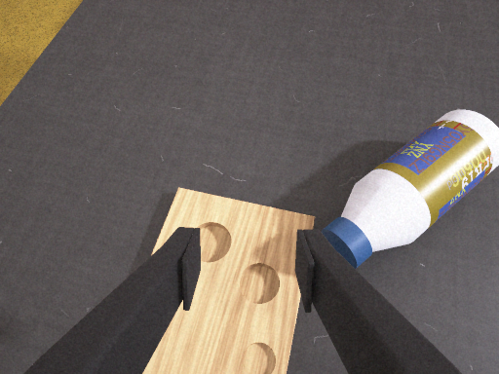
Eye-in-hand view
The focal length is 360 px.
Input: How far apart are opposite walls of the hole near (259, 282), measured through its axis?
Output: 2.6 cm.
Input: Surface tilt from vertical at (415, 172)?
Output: 86°.
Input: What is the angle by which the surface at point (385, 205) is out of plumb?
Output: 65°.
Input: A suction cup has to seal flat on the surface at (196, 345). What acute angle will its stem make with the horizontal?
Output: 90°.
